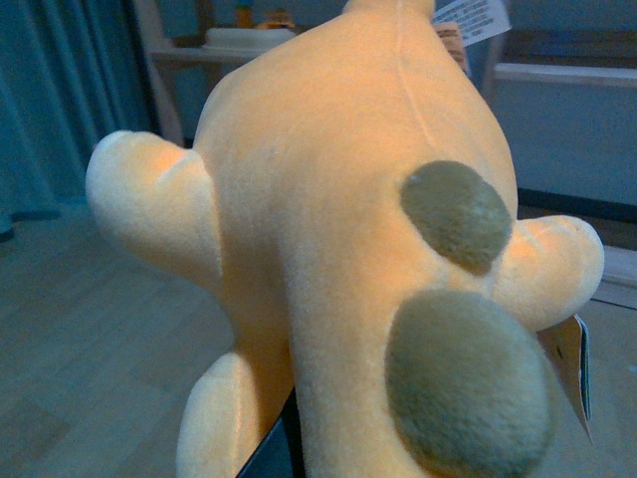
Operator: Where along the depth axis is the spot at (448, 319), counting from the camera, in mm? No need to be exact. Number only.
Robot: 54
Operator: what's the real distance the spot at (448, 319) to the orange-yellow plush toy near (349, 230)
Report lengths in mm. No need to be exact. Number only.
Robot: 20
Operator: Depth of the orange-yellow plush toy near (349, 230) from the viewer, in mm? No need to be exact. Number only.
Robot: 62
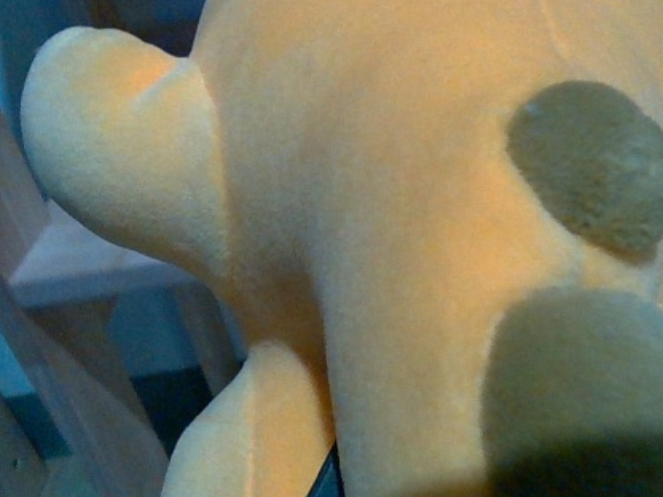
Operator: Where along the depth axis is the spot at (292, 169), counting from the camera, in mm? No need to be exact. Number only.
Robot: 90
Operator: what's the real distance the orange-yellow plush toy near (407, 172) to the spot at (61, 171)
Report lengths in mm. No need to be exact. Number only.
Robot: 69
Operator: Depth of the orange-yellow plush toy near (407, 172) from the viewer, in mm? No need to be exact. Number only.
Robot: 69
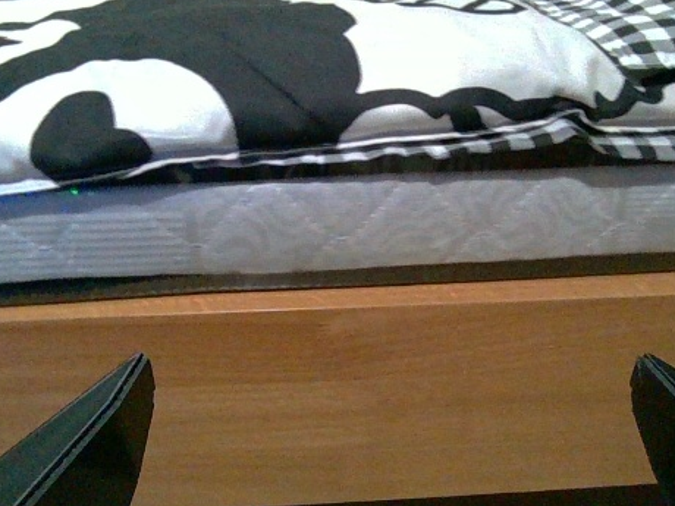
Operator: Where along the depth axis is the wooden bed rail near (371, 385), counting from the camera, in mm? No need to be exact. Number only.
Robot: 330
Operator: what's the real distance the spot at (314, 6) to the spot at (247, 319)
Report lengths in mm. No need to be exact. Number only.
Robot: 182
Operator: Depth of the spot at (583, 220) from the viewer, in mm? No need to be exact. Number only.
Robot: 318
